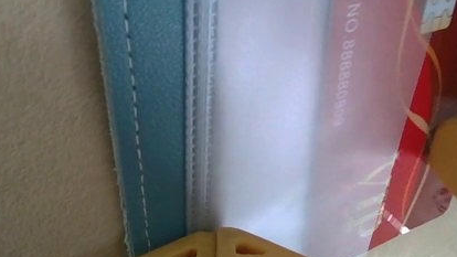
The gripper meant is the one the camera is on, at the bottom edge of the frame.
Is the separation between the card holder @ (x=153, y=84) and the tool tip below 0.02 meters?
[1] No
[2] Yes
[1] No
